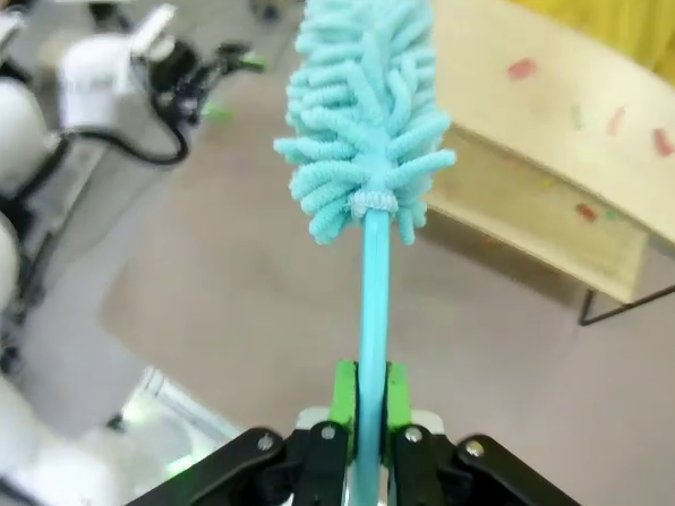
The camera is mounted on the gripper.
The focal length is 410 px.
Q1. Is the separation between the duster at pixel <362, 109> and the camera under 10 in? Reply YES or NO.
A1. YES

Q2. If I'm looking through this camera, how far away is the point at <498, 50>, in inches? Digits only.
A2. 13.7

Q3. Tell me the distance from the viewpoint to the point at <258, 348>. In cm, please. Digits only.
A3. 67.5

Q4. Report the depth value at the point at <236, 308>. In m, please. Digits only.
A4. 0.709

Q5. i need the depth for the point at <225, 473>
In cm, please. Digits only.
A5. 8.4

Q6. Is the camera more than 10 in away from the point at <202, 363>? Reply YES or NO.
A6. YES

